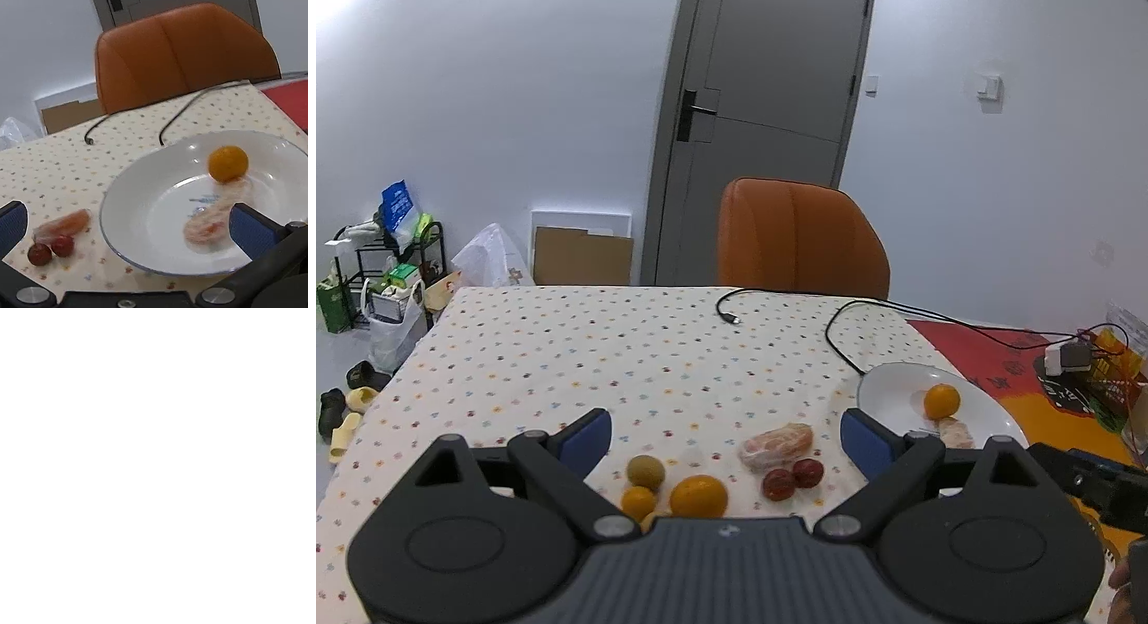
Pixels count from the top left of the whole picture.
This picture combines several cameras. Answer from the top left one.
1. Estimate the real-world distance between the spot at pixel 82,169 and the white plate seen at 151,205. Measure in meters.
I get 0.169 meters.
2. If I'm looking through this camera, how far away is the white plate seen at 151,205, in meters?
That's 0.340 meters.
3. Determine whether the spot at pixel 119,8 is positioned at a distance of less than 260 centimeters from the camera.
yep
